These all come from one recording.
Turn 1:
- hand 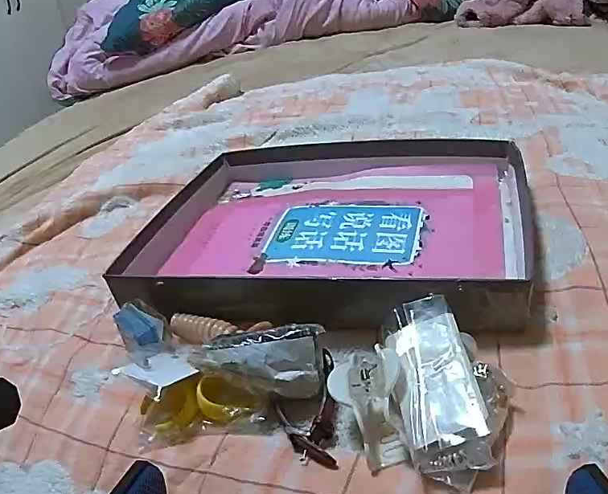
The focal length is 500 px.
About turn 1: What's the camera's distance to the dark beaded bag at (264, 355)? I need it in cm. 26.2 centimetres.
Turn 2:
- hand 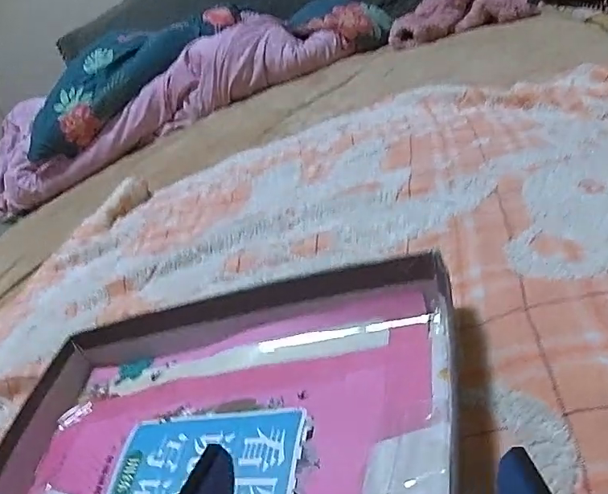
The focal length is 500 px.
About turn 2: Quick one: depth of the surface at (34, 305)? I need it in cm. 62.7 centimetres.
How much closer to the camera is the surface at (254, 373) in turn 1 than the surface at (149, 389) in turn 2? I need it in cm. 6.6 centimetres.
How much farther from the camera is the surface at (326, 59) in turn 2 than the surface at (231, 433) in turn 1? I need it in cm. 114.6 centimetres.
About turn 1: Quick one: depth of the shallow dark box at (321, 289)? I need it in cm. 29.8 centimetres.
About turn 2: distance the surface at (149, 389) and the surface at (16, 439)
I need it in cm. 11.4 centimetres.
